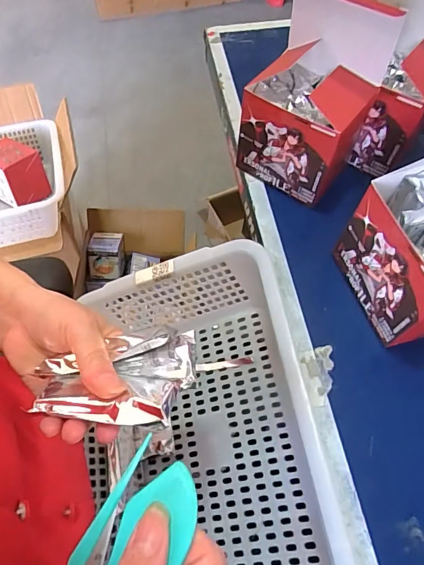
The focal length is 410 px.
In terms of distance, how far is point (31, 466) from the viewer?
29.7cm

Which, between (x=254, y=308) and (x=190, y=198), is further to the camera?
(x=190, y=198)

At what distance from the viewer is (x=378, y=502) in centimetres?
34.0

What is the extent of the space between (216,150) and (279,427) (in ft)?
4.073

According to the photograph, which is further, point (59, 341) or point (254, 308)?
point (254, 308)

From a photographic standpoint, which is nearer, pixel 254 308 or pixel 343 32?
pixel 343 32

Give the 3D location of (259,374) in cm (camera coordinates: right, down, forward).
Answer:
(5.2, 10.2, 48.9)

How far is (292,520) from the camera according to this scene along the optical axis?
1.408 feet

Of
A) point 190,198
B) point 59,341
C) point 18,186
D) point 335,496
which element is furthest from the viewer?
point 190,198

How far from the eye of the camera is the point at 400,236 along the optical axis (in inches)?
12.72

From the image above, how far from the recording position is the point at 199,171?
149.9 centimetres

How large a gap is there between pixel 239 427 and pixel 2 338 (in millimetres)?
277

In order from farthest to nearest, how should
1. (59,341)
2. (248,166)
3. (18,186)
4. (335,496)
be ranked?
(18,186) → (248,166) → (335,496) → (59,341)

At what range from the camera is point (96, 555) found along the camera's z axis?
0.698 feet

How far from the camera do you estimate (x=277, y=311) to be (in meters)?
0.405

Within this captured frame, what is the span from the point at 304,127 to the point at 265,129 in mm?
46

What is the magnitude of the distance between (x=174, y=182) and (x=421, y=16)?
115.6 cm

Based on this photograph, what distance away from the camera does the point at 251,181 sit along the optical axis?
1.587ft

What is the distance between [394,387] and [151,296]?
0.867ft

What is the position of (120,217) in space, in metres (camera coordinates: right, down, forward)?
(-0.242, -0.174, 1.066)

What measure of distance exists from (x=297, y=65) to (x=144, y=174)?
1149 mm

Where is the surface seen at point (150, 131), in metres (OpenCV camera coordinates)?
(-0.248, -0.613, 1.600)

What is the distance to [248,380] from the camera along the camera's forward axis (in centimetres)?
49.2
